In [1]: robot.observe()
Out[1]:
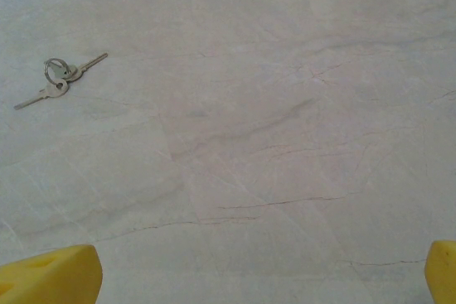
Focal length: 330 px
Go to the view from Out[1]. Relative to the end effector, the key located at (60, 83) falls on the left.
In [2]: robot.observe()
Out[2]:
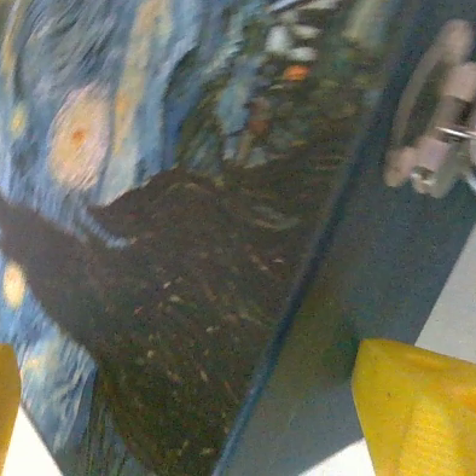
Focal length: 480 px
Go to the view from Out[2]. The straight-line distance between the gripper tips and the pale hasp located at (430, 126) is 6.2 cm.
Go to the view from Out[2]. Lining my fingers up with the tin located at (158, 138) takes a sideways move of 0.5 cm to the left.
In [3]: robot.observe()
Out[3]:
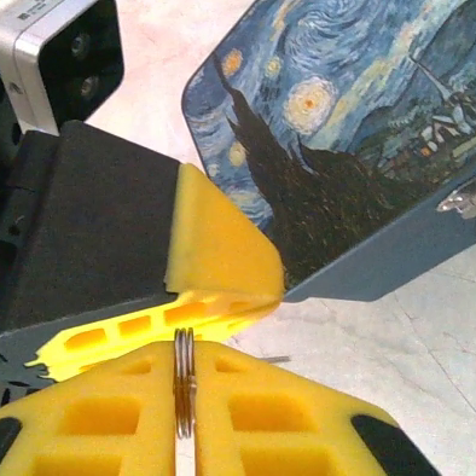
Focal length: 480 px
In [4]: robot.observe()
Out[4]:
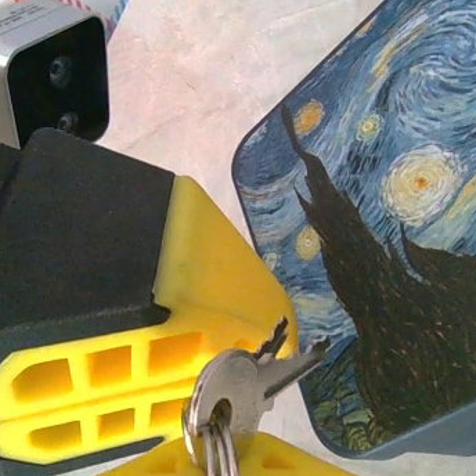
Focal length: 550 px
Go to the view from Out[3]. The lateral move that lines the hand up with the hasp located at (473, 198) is 9.3 cm to the right.
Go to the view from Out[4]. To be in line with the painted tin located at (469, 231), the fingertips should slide 6.4 cm to the right.
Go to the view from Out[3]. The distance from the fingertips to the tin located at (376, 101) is 11.9 cm.
